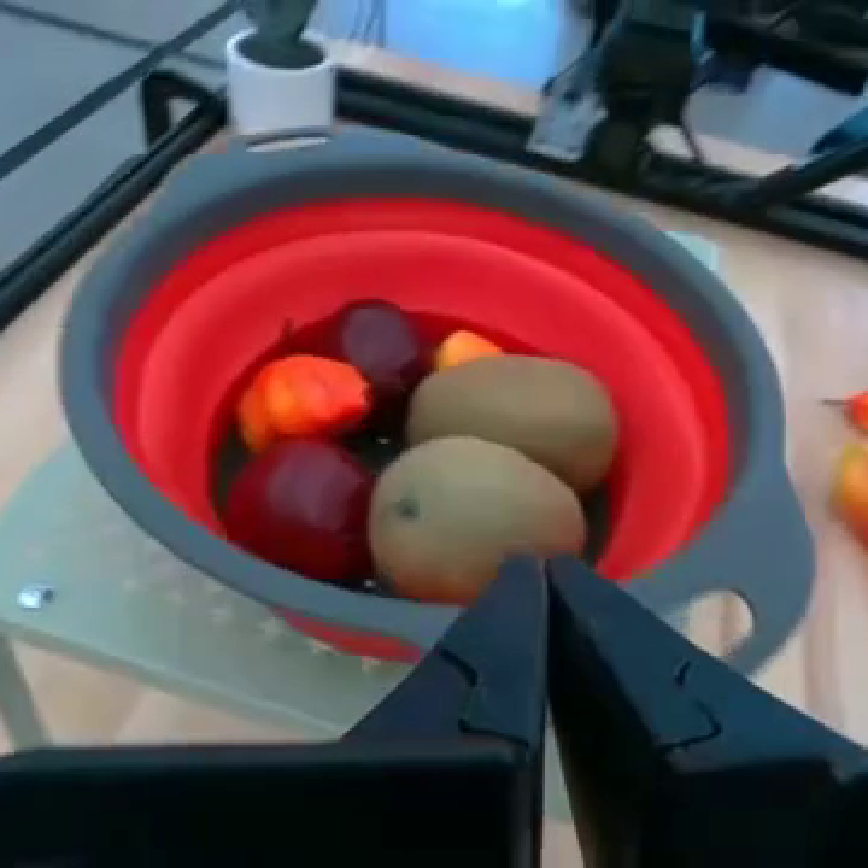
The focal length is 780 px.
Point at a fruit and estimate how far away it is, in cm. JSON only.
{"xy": [471, 507], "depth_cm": 19.9}
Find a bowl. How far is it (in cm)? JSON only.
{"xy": [283, 232], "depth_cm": 27.9}
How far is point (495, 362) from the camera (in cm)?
26.2
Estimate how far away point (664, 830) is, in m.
0.060
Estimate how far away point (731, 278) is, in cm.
69.1
